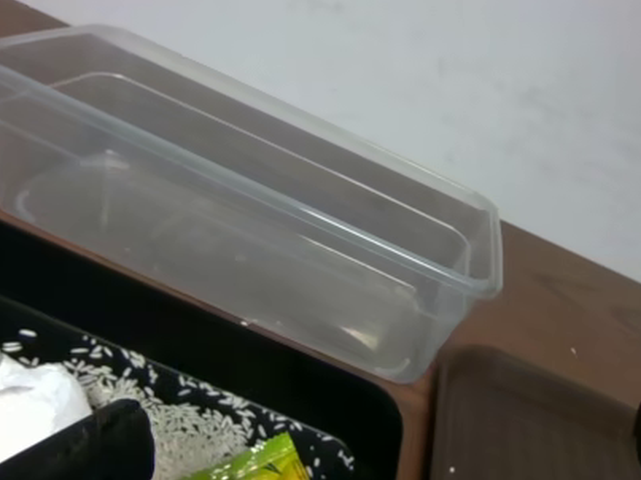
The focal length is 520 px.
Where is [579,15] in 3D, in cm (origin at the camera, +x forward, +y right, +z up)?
(49.2, 26.2, 22.9)

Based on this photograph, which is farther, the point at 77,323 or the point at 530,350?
the point at 530,350

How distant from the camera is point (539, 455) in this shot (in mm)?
317

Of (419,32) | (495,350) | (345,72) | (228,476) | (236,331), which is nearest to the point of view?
(228,476)

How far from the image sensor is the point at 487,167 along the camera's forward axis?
592 mm

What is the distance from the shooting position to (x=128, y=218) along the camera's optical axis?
0.32m

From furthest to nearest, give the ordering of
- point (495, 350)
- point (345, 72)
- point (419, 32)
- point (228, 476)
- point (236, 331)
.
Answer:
point (345, 72)
point (419, 32)
point (495, 350)
point (236, 331)
point (228, 476)

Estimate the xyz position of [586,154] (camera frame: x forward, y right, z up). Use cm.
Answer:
(55.5, 30.3, 9.8)

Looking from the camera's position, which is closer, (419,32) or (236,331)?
(236,331)

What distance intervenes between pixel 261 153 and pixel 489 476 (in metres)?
0.28

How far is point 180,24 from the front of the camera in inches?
23.75

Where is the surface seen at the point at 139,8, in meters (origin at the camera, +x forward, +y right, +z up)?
(0.606, -0.199, 0.258)

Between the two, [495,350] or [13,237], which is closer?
[13,237]

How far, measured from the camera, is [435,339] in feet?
0.99

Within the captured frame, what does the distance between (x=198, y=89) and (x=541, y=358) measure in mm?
343

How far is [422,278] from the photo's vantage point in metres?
0.28

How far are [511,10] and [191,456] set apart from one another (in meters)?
0.49

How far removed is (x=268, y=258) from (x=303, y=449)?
0.10 metres

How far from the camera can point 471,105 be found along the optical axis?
56.3cm

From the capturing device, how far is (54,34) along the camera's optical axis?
34.9 centimetres

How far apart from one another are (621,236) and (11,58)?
61.3 centimetres

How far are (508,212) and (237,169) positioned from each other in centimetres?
35.0

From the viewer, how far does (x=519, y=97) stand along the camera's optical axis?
1.790 feet
